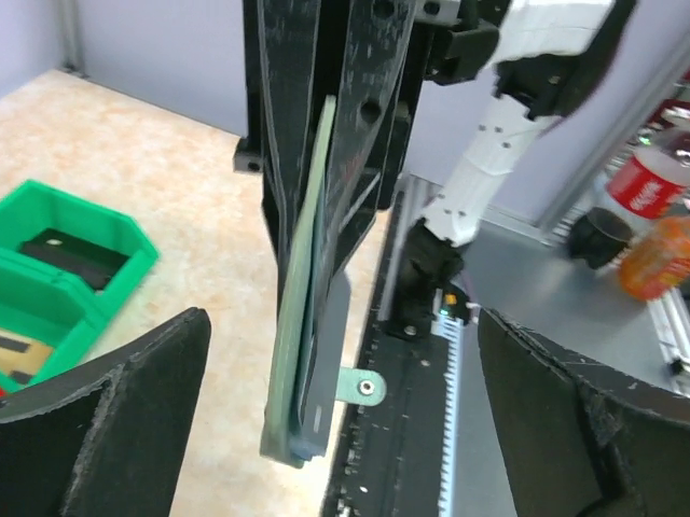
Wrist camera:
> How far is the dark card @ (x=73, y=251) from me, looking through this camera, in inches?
23.6 inches
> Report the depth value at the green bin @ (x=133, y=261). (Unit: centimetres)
58.5 centimetres
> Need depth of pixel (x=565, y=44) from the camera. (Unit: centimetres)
41.1 centimetres
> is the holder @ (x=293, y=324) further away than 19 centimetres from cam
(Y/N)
N
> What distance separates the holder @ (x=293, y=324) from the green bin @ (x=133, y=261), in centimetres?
50.4 centimetres
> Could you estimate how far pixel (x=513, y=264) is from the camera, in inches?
34.0 inches
